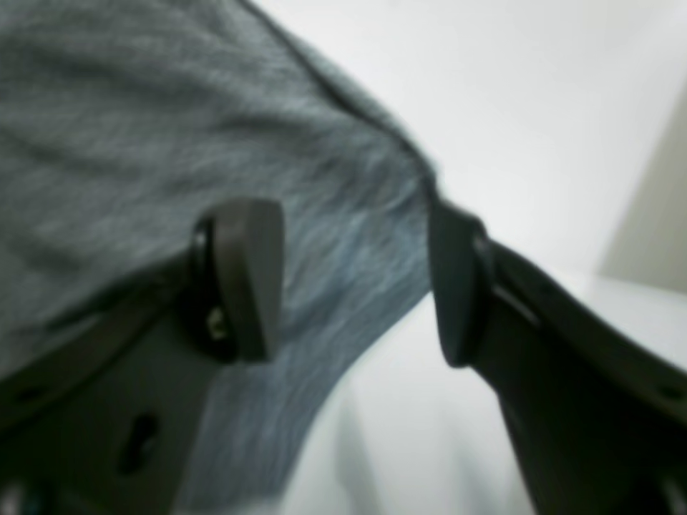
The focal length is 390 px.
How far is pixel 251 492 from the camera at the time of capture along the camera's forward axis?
195 millimetres

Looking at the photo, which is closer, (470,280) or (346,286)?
(470,280)

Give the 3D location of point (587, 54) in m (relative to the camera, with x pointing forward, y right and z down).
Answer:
(0.266, 0.170, -0.142)

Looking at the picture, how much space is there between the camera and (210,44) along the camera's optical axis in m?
0.205

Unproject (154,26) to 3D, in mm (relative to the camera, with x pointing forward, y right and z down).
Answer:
(207, -98, -121)

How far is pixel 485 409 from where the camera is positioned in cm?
22.0

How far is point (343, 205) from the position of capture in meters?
0.199

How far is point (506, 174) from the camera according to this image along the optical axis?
0.242 m

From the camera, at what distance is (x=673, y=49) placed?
28.1 centimetres

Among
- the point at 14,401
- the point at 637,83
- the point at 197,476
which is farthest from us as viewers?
the point at 637,83

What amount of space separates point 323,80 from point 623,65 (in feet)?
0.727

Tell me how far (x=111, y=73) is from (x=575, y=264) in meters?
0.277

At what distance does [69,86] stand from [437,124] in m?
0.195

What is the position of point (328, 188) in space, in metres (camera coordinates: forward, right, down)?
(0.200, -0.007, -0.035)

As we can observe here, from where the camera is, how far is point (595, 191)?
0.824 ft

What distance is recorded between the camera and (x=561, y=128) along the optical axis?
0.253 metres

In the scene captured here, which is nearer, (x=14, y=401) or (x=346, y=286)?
(x=14, y=401)

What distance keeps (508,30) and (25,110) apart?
0.920ft

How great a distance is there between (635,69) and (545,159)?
0.108 metres

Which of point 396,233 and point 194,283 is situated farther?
point 396,233

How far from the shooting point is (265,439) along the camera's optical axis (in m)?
0.199

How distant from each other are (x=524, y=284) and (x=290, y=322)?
0.481 feet

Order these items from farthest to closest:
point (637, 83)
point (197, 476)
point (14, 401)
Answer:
point (637, 83) > point (197, 476) > point (14, 401)
